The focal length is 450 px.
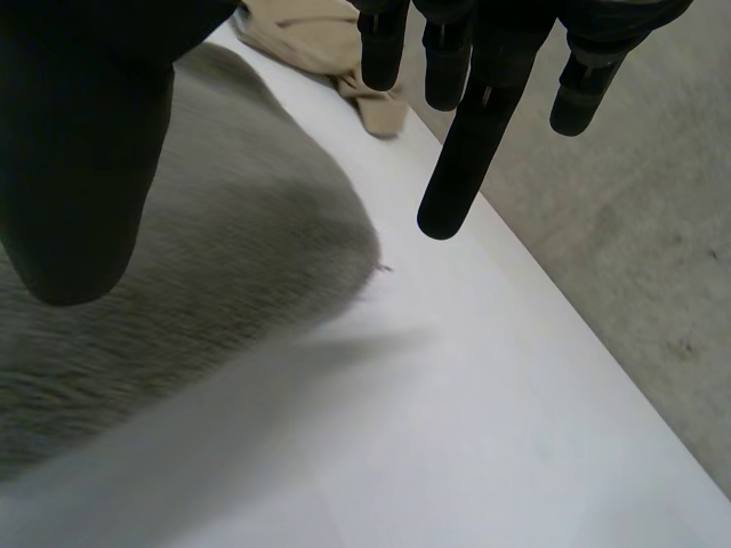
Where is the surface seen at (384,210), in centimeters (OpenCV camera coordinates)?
(2.1, -5.4, 41.1)

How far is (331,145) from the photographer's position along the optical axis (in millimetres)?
433

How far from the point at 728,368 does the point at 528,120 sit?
0.412 meters

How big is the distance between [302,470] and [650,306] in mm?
552

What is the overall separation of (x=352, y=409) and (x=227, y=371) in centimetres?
6.8

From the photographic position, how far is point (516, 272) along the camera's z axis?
55.3 cm

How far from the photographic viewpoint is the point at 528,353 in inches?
16.16

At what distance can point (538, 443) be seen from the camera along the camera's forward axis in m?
0.318

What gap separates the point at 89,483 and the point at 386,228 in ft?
0.938

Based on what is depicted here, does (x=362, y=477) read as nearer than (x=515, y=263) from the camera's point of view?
Yes

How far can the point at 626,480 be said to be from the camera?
0.373 m

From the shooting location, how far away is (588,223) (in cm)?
61.9

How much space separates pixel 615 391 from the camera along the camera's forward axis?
0.506 metres

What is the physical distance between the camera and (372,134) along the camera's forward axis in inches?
20.87

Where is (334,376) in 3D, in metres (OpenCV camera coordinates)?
(-0.014, 0.056, 0.237)

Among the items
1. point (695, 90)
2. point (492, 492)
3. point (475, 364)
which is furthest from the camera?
point (695, 90)

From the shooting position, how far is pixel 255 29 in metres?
0.454

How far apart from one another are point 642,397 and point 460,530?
0.466 m

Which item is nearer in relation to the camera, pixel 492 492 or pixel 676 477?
pixel 492 492

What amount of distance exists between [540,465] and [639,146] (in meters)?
0.468

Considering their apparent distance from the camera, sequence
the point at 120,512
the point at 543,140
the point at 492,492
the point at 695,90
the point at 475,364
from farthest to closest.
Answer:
the point at 543,140, the point at 695,90, the point at 475,364, the point at 492,492, the point at 120,512

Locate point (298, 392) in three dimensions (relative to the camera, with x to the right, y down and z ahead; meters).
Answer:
(-0.030, 0.059, 0.217)

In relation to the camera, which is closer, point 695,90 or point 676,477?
point 676,477
